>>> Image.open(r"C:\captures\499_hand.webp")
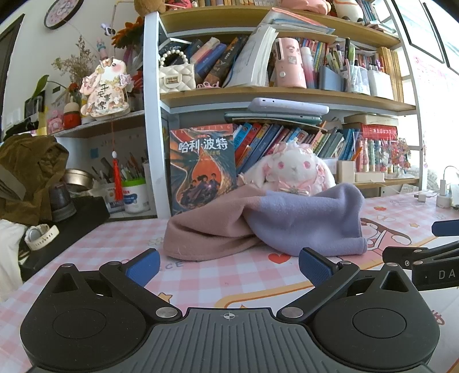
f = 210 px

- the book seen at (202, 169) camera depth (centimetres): 51.1
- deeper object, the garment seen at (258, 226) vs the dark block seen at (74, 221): dark block
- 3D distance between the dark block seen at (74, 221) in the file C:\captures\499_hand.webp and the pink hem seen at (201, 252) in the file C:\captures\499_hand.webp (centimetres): 34.5
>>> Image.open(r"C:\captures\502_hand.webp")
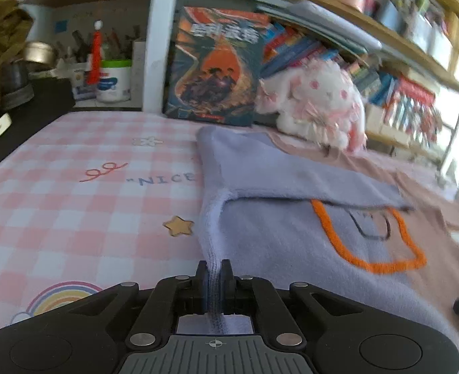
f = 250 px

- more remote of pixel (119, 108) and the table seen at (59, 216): pixel (119, 108)
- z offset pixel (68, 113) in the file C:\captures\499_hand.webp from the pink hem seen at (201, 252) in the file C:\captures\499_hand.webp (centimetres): 20.2
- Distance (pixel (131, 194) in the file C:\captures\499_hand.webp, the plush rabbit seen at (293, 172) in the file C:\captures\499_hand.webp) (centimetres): 45.5
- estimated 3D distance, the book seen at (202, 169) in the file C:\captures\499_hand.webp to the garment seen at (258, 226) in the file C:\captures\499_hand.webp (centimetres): 24.5
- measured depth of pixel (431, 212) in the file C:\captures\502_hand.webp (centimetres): 31.0
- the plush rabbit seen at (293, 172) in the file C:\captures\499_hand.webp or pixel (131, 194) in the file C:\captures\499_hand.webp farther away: pixel (131, 194) in the file C:\captures\499_hand.webp
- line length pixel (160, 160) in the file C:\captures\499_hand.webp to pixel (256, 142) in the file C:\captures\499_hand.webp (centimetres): 27.7
